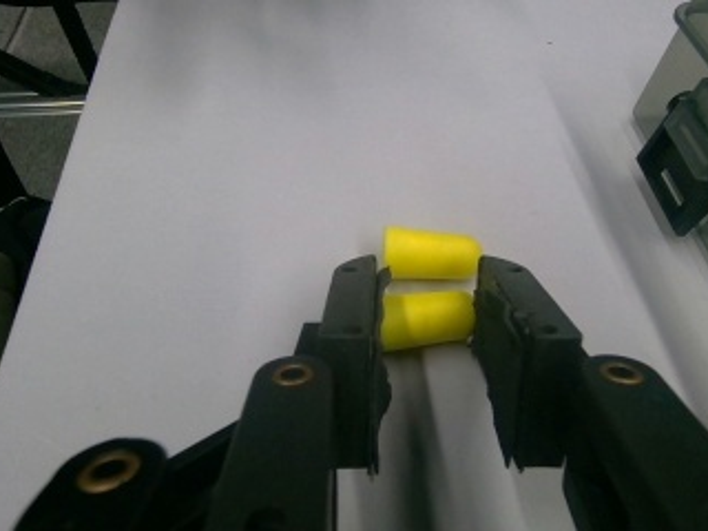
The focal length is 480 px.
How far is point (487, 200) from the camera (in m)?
0.14
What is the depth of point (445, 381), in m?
0.11
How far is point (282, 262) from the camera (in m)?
0.12
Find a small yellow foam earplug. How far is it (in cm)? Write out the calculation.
Pixel: (428, 317)
Endpoints: (425, 292), (429, 343)
Span in the image = sqrt((429 - 425)^2 + (343 - 292)^2) = 51 px
Physical span: about 1.1 cm
Depth = focal length * physical span / span in the image = 480 * 1.1 / 51 = 10.4 cm
